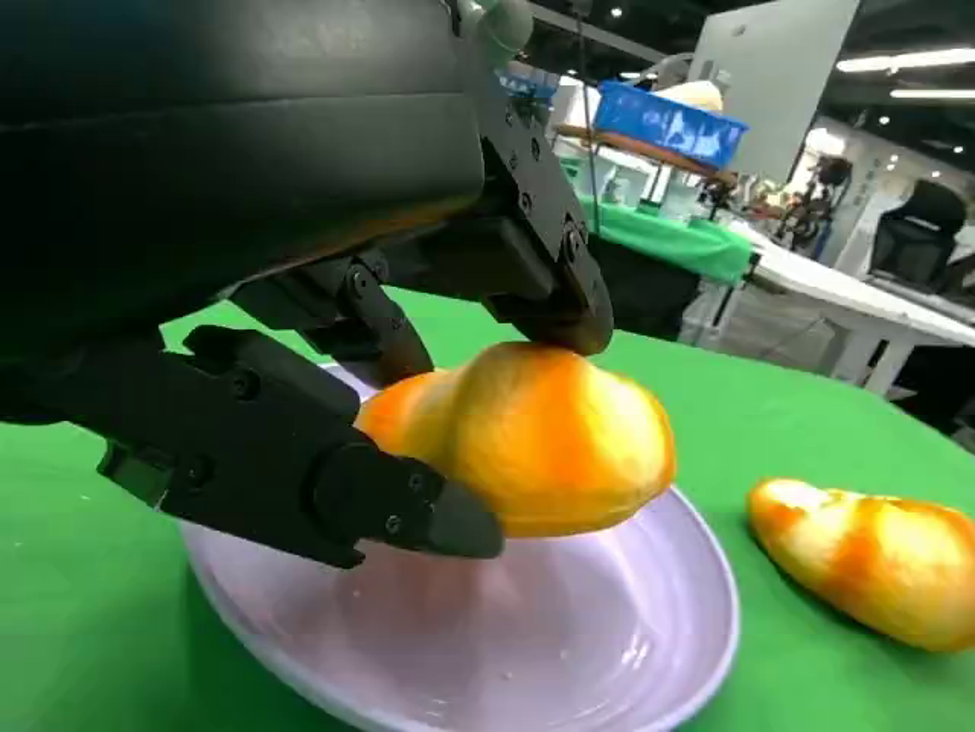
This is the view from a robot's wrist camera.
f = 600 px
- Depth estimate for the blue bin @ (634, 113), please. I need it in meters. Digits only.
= 0.935
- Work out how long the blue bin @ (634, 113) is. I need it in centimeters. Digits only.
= 22.4
